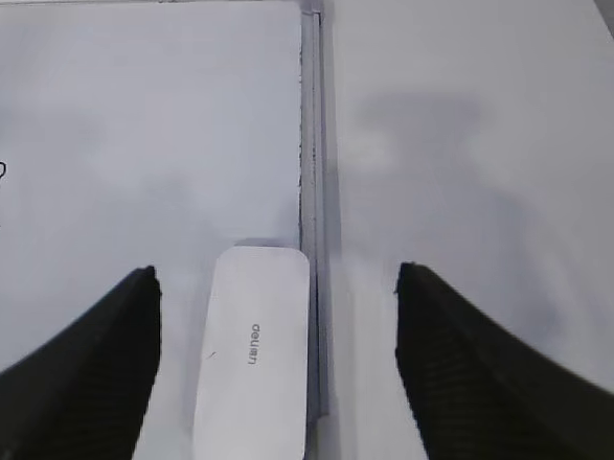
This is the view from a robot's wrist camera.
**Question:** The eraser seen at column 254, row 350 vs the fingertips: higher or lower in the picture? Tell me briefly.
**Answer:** The eraser seen at column 254, row 350 is lower in the picture.

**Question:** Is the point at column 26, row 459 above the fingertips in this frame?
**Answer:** No.

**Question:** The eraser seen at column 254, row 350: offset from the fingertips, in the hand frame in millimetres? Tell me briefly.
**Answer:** 11mm to the left, 139mm down and 138mm forward to reach the eraser seen at column 254, row 350.

